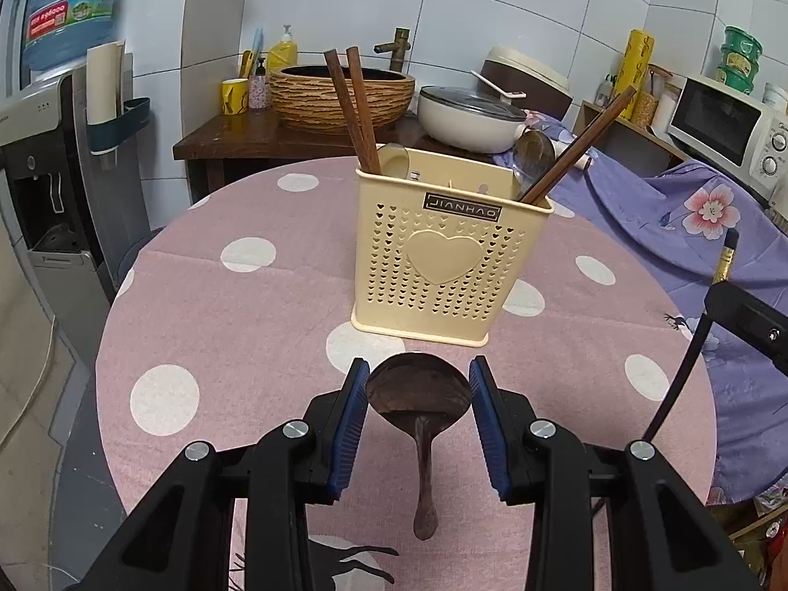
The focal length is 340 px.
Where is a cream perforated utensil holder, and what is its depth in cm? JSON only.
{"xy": [450, 266], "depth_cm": 26.4}
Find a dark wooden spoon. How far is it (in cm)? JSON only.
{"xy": [420, 387], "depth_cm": 12.1}
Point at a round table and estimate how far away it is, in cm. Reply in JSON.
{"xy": [228, 321], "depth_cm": 28.9}
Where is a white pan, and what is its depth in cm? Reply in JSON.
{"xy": [472, 119], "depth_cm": 71.6}
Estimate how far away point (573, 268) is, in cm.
47.3
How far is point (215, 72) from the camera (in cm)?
72.4
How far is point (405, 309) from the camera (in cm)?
30.0
